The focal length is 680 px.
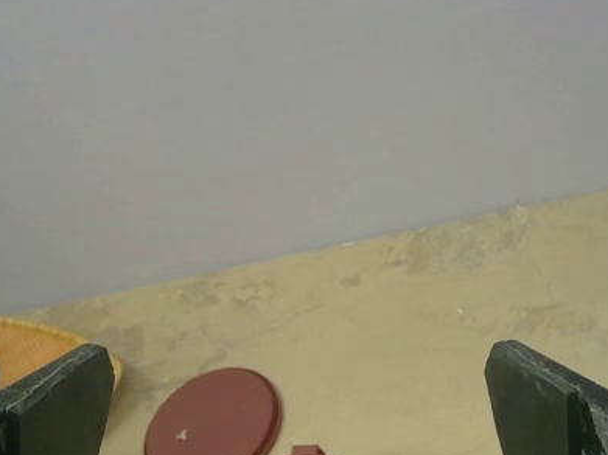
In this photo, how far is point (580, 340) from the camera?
2.082ft

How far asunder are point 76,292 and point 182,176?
0.784 feet

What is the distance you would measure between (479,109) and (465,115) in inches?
0.59

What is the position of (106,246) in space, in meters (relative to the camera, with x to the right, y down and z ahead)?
(-0.241, 0.023, 0.824)

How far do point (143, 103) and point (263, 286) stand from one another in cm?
27.4

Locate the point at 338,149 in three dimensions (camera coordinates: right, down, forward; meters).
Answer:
(0.037, -0.083, 0.726)

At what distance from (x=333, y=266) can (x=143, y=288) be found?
247mm

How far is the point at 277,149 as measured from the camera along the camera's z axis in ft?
2.404

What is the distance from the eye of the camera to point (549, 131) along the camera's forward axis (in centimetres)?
69.2

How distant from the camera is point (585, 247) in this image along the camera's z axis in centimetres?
73.5

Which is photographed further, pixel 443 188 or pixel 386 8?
pixel 443 188

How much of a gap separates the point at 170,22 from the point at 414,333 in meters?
0.403

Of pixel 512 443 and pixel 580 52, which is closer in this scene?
pixel 512 443

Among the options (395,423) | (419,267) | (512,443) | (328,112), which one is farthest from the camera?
(419,267)

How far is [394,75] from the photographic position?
675 mm

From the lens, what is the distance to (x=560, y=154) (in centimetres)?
70.4

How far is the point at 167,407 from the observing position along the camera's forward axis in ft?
2.326

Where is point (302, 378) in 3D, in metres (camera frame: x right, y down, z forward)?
(-0.002, 0.161, 0.717)

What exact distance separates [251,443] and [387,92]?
37.1 centimetres

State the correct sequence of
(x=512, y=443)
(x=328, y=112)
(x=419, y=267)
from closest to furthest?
(x=512, y=443)
(x=328, y=112)
(x=419, y=267)

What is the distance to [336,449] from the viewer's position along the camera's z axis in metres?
0.628

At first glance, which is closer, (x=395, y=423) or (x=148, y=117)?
(x=395, y=423)

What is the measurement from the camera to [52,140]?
0.750 meters
